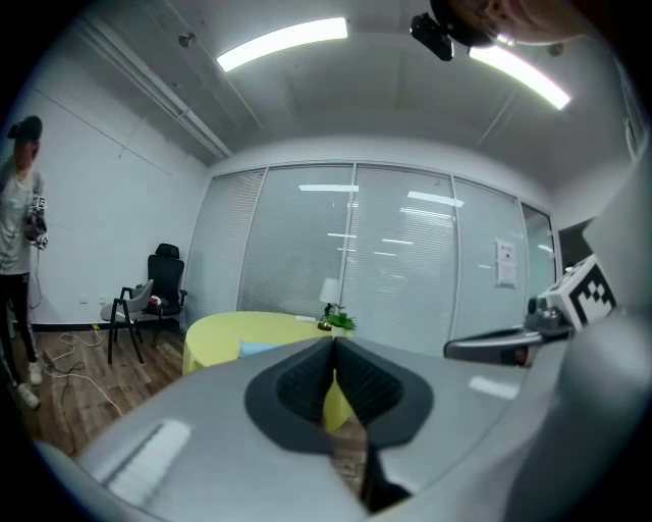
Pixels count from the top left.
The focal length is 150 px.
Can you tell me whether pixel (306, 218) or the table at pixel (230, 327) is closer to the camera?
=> Should be the table at pixel (230, 327).
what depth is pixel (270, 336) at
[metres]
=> Approximately 0.76 meters.
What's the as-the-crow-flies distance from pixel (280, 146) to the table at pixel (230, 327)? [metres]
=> Around 2.16 meters, point to point.
